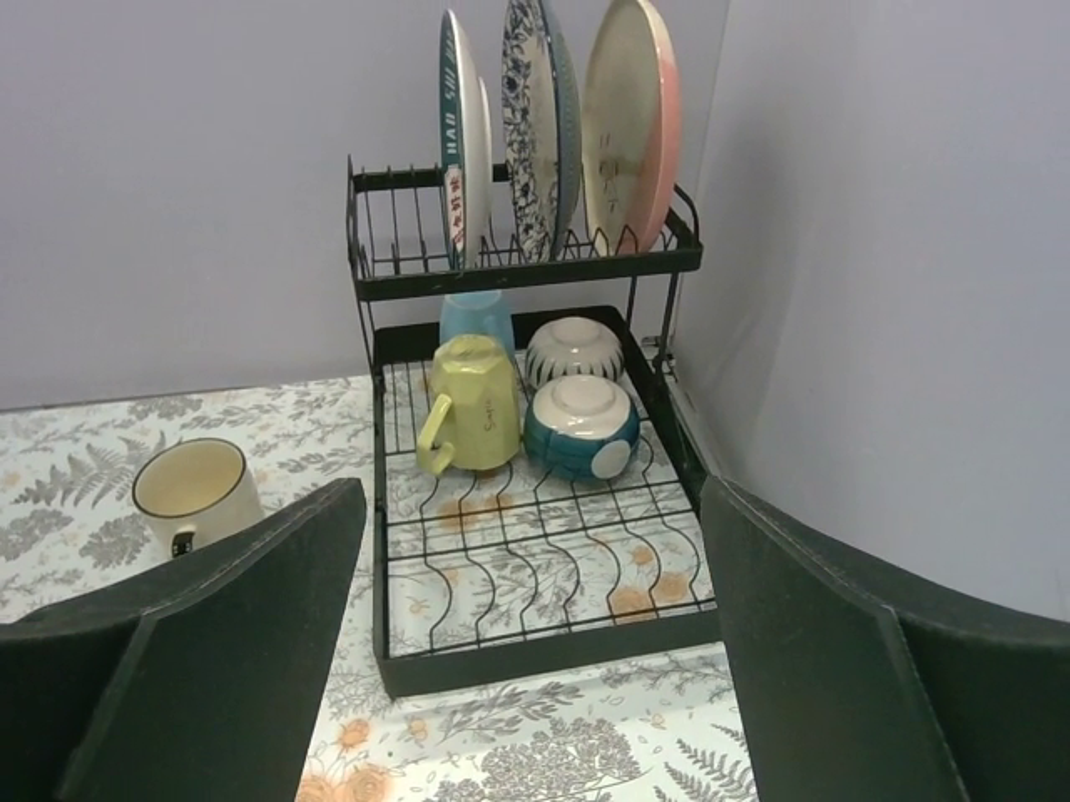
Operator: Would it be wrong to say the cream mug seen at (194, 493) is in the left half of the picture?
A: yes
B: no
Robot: B
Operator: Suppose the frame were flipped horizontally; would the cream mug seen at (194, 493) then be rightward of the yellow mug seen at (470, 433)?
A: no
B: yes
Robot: B
